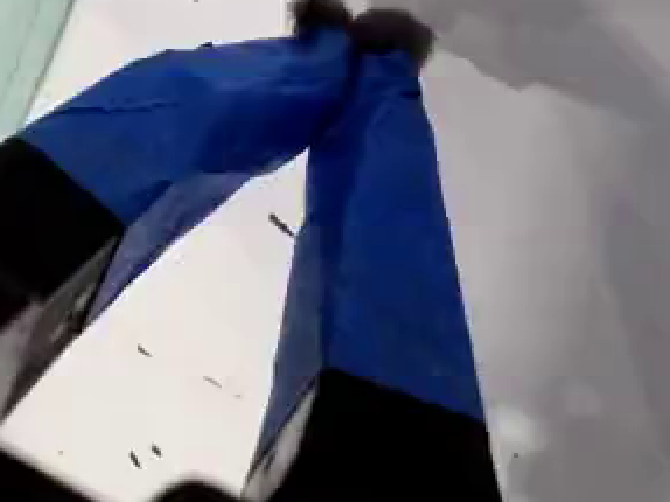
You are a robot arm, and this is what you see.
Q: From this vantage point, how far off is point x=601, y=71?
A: About 6.5 inches.
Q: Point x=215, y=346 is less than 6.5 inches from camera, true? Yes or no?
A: No
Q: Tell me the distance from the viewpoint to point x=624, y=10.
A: About 6.3 inches from the camera.
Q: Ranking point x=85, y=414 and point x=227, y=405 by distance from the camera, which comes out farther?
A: Point x=85, y=414 is farther.
